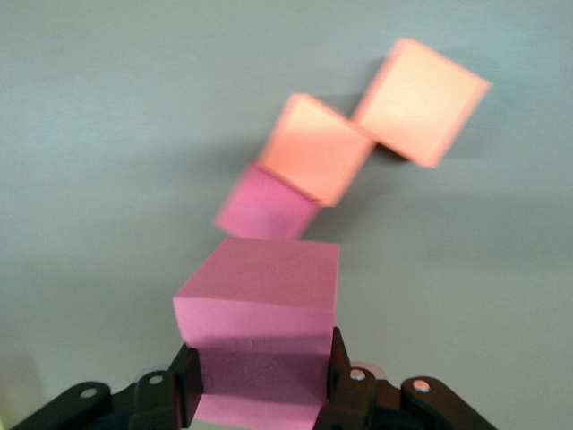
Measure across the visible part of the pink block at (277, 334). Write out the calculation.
True size ≈ 5.7 cm
Opposite edges: (180, 330), (331, 337)
Size in pixels = √((331 - 180)² + (337 - 330)²) = 151 px
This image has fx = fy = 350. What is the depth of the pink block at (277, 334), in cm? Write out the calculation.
Depth = focal length · true size / size in pixels = 350 · 5.7 / 151 = 13.2 cm
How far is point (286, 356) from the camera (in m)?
0.127
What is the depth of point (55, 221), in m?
0.390
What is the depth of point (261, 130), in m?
0.310
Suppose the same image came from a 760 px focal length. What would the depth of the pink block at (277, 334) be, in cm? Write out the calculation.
Depth = focal length · true size / size in pixels = 760 · 5.7 / 151 = 28.7 cm
